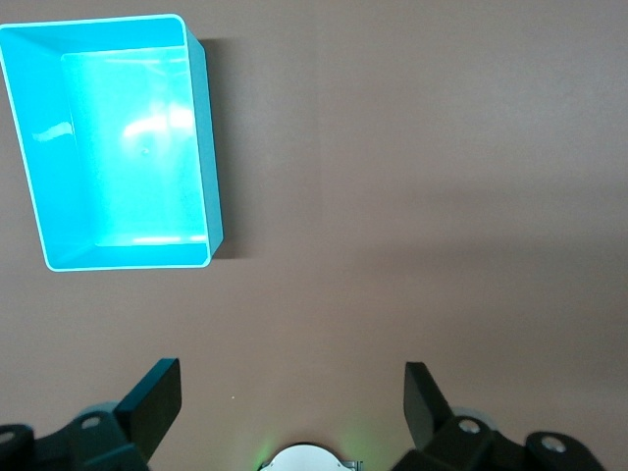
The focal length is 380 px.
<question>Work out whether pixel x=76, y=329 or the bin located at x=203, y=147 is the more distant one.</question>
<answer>pixel x=76, y=329</answer>
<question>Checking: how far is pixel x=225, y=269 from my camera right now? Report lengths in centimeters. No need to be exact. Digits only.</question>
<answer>64</answer>
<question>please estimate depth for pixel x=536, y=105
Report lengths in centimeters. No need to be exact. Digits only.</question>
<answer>56</answer>
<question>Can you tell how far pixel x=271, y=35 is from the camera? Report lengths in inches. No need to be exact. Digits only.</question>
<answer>22</answer>
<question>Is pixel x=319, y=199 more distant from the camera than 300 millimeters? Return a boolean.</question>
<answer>True</answer>
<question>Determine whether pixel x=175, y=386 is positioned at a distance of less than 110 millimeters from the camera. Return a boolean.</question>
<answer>False</answer>
